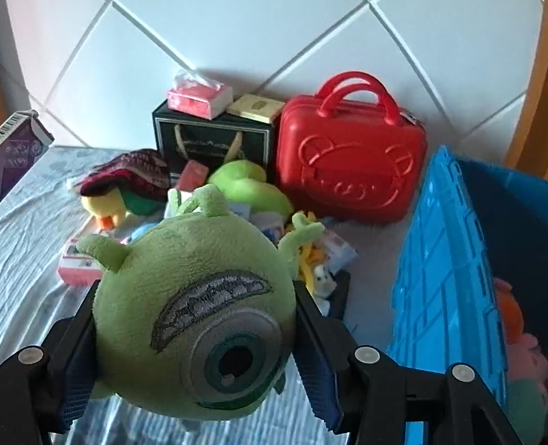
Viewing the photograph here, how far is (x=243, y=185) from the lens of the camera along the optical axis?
649 millimetres

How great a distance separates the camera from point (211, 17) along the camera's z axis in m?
0.676

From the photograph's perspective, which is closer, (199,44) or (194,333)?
(194,333)

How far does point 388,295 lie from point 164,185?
50.5 cm

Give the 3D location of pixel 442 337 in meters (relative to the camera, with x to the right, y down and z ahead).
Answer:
(0.157, 0.104, 0.277)

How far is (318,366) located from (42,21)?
102.5 cm

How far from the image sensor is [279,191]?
0.663 metres

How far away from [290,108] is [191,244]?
608 millimetres

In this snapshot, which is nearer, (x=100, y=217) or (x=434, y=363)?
(x=434, y=363)

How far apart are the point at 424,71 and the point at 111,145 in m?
0.886

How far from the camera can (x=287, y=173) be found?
691 millimetres

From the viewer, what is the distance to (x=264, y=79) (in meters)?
0.772

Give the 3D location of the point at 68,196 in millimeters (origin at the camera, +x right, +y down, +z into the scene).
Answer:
(-508, -59, 753)

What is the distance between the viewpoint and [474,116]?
76.8 centimetres

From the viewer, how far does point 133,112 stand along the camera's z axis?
2.803 ft

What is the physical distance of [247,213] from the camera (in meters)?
0.567

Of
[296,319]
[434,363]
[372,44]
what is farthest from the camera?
[372,44]

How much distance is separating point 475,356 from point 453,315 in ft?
0.175

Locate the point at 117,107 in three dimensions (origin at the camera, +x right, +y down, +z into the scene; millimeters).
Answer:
(-421, -318, 843)

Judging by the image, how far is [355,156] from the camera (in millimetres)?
640

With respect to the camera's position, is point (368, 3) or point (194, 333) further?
point (368, 3)

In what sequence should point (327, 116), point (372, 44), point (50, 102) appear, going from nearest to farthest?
point (327, 116)
point (372, 44)
point (50, 102)

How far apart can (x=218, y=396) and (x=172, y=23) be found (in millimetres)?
816
